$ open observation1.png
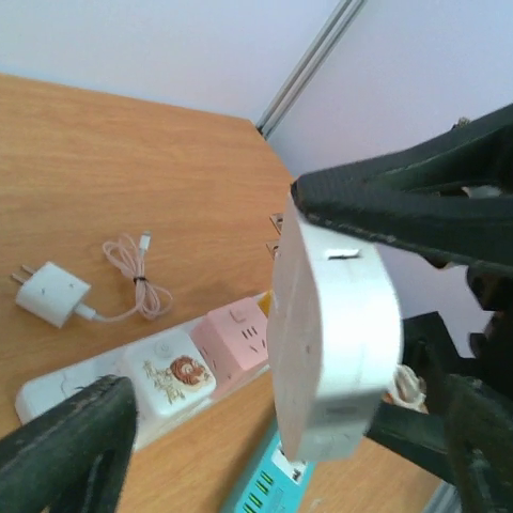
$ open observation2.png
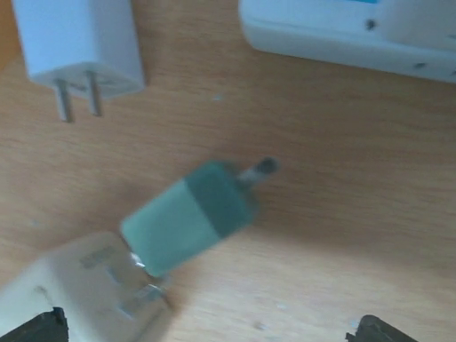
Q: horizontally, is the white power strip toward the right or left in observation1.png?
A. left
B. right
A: A
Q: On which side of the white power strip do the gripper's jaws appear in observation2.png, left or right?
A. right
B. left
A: B
